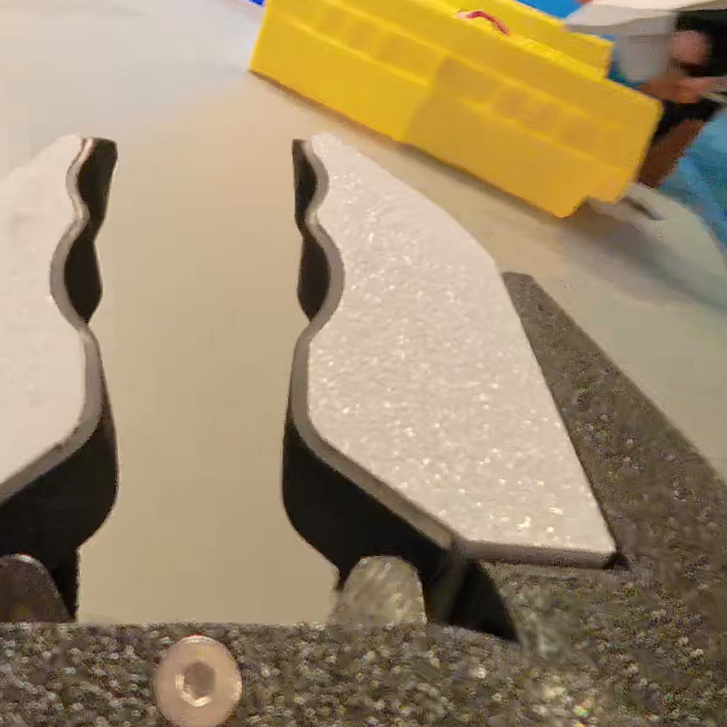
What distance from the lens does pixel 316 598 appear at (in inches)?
8.62

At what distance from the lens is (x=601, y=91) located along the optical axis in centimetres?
48.5

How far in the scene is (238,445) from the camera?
0.795 feet

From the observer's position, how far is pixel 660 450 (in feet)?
0.27

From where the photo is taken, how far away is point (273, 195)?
386 mm

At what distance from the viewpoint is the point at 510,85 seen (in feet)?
1.61

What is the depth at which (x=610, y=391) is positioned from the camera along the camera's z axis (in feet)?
0.29

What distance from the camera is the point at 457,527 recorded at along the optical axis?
0.07 meters
